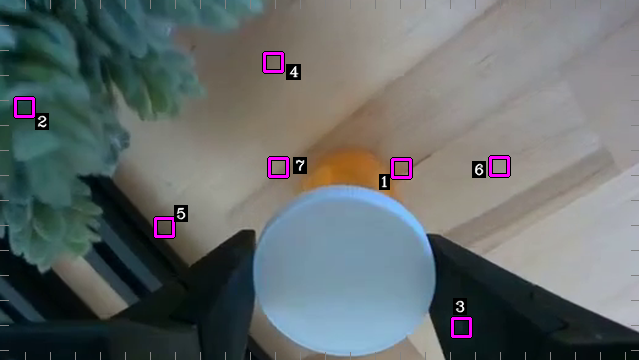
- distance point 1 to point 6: 1.5 in.
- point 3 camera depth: 3.2 in.
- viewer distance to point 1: 6.0 in.
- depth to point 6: 5.9 in.
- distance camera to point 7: 6.1 in.
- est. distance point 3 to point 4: 4.1 in.
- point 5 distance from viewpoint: 6.4 in.
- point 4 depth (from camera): 5.6 in.
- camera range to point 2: 2.0 in.
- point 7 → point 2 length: 4.1 in.
